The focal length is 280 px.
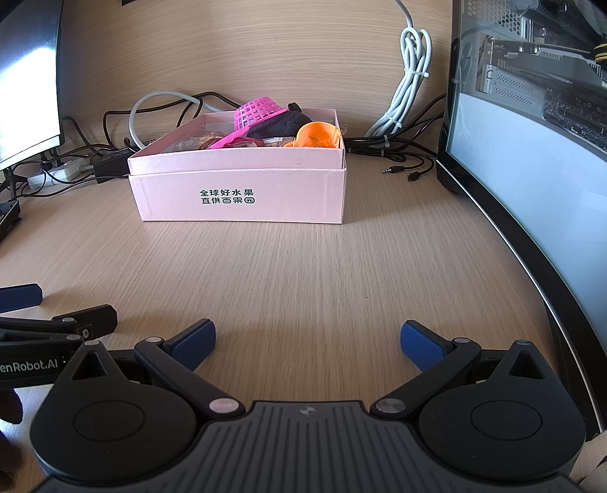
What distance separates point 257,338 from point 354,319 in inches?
2.30

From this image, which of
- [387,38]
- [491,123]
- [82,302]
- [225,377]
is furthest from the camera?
[387,38]

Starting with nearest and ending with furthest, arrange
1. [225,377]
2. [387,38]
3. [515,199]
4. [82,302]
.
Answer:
[225,377]
[82,302]
[515,199]
[387,38]

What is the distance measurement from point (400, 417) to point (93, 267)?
0.255 meters

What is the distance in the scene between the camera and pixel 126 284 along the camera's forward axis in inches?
7.22

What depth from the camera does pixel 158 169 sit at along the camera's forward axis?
8.56 inches

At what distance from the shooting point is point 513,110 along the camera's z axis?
6.77 inches

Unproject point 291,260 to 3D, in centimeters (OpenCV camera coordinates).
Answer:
(-1.2, 0.4, 20.7)

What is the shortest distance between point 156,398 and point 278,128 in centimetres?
30.6

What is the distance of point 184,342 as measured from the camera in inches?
3.98

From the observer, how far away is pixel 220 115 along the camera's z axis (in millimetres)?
359

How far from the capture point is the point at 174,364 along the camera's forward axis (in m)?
0.072

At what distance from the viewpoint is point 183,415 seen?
5.0 centimetres

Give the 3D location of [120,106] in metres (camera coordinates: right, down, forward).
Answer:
(-0.329, -0.262, 0.368)

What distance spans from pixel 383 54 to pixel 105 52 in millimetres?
466

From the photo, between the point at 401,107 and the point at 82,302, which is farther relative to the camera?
the point at 401,107

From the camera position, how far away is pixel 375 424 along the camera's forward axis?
50 mm

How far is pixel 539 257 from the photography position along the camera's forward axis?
0.151 m

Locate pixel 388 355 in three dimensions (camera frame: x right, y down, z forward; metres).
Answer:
(0.044, 0.055, 0.144)

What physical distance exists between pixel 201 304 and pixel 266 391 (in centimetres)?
7.4

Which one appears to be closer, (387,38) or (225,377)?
(225,377)

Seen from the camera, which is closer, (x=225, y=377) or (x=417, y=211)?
(x=225, y=377)

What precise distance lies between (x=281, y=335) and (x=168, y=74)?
0.433 meters
